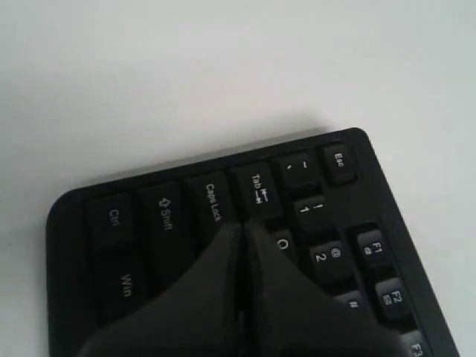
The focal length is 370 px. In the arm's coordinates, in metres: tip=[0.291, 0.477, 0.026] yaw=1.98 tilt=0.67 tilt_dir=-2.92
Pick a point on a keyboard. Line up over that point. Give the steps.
Keyboard: at (186, 207)
Going straight down, the gripper lands at: (227, 268)
Error right in the picture ≈ -0.019 m
Error up in the picture ≈ 0.022 m
Picture right, in the arm's axes = (cos(yaw), sin(yaw)) = (cos(1.98), sin(1.98)) = (-0.398, 0.917)
Picture up, in the arm's axes = (-sin(yaw), cos(yaw)) = (-0.917, -0.398)
Move = error right × picture right + error up × picture up = -0.019 × (-0.398, 0.917) + 0.022 × (-0.917, -0.398) = (-0.013, -0.026) m
New position = tip + move = (0.291, 0.477) + (-0.013, -0.026) = (0.278, 0.451) m
Distance to move = √((-0.013)² + (-0.026)²) = 0.029 m
Lined up before moving (within 0.02 m)? 0.029 ≥ 0.02, so no
